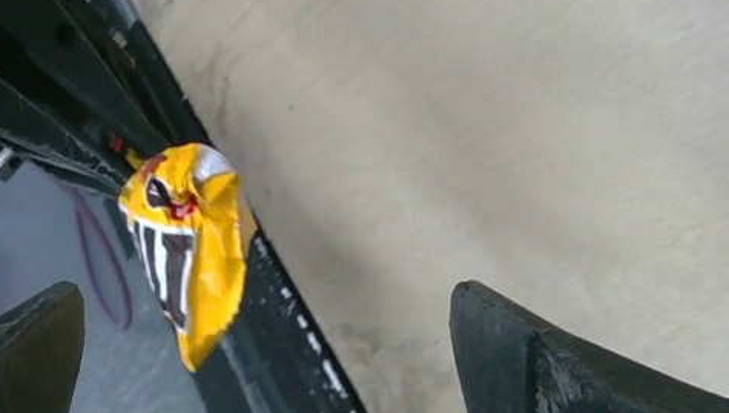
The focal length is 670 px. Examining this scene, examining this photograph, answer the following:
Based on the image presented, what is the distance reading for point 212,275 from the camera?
16.6 centimetres

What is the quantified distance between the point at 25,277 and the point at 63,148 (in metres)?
0.503

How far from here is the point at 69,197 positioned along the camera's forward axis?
1.897 feet

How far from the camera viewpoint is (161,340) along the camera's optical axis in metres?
0.466

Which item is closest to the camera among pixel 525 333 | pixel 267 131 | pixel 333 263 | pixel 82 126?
pixel 525 333

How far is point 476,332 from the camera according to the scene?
0.133 meters

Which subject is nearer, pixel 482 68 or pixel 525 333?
pixel 525 333

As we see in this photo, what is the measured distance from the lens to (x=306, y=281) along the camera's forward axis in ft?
1.250

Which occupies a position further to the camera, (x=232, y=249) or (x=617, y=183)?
(x=617, y=183)

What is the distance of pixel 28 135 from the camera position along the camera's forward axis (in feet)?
0.699

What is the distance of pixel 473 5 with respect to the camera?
0.314m

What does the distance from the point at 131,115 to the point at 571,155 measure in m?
0.173

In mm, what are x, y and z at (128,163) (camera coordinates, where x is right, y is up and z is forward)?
(-85, 15, 230)

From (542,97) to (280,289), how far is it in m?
0.185

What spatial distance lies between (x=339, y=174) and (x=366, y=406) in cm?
12.4

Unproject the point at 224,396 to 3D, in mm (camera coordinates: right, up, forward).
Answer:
(-89, -121, 414)

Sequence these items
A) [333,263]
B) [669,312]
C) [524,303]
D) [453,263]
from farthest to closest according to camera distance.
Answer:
[333,263] → [453,263] → [524,303] → [669,312]

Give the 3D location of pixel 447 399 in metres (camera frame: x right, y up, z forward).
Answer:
(0.037, -0.090, 0.313)

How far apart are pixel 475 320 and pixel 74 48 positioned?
0.539 ft

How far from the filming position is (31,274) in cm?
63.8

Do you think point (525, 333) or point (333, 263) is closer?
point (525, 333)

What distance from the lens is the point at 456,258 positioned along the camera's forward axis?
0.314 meters

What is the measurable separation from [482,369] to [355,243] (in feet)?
0.748
